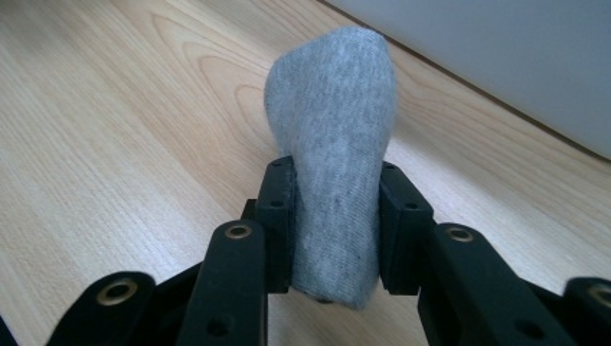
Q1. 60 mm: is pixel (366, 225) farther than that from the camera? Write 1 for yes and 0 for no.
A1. 1

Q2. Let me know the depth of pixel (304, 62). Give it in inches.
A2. The depth is 3.6 in.

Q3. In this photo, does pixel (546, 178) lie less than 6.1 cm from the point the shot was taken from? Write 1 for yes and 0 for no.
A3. 0

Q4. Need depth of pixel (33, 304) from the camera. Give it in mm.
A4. Roughly 128 mm from the viewpoint.

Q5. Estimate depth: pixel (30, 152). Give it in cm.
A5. Its depth is about 15.3 cm.

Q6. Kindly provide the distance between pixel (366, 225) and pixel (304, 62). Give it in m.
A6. Close to 0.049 m.

